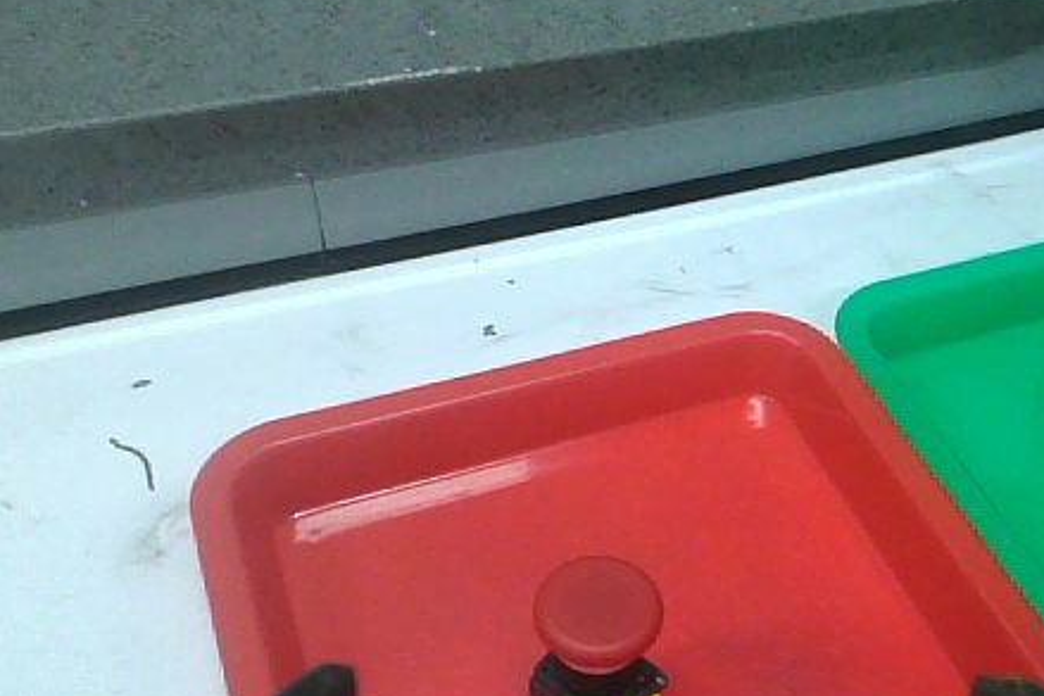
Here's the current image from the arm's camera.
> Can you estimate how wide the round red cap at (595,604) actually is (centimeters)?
3.6 cm.
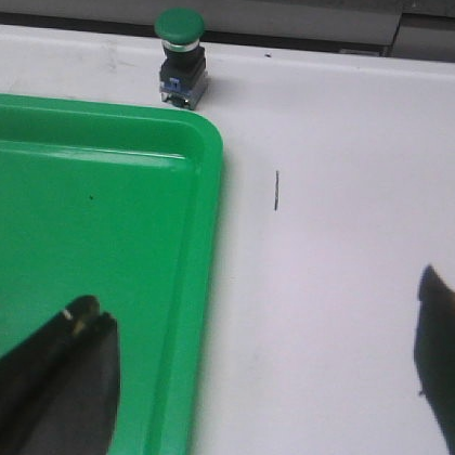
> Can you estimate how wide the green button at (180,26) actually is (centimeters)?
3.6 cm.
